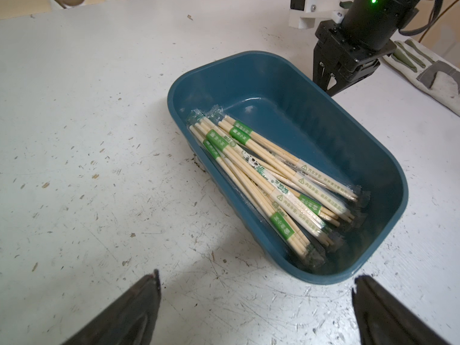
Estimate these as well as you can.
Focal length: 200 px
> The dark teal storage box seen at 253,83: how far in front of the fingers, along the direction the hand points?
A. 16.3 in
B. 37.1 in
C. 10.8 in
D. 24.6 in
C.
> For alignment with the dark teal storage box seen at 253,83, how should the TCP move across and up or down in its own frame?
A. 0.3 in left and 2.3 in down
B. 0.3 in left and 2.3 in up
B.
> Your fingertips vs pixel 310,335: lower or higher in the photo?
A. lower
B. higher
B.
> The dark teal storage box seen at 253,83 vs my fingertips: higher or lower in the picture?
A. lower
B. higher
B.
